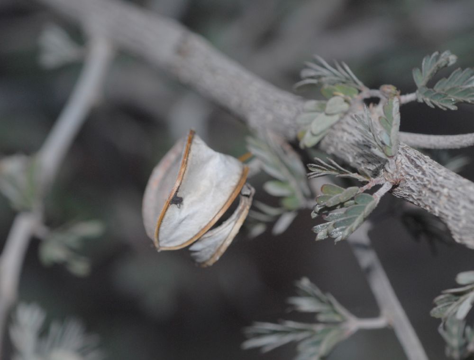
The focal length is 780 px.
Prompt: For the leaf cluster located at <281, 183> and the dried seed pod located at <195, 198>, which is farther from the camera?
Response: the leaf cluster

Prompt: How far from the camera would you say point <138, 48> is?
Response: 19.5 centimeters

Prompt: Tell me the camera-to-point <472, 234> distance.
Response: 10.6 centimeters

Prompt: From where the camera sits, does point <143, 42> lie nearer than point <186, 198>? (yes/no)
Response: no

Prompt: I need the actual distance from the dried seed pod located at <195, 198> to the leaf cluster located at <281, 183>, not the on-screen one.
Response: 2.6 centimeters

